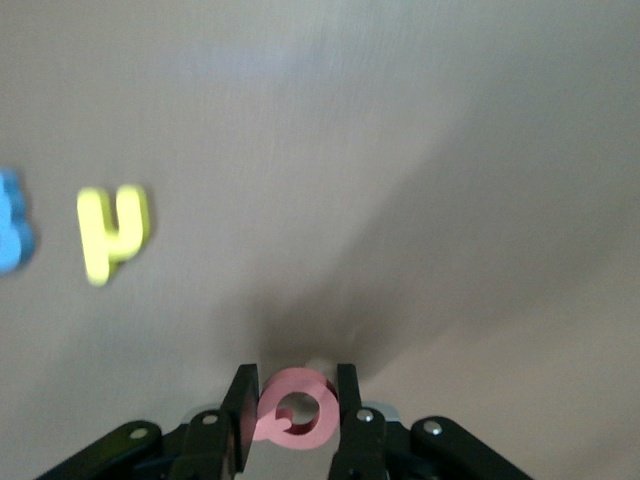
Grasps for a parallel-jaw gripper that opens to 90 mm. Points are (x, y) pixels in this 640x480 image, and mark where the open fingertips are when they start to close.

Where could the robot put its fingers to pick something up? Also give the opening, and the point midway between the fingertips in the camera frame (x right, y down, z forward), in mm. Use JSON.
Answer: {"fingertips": [[62, 236], [177, 231]], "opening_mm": 45, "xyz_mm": [-80, -3, 153]}

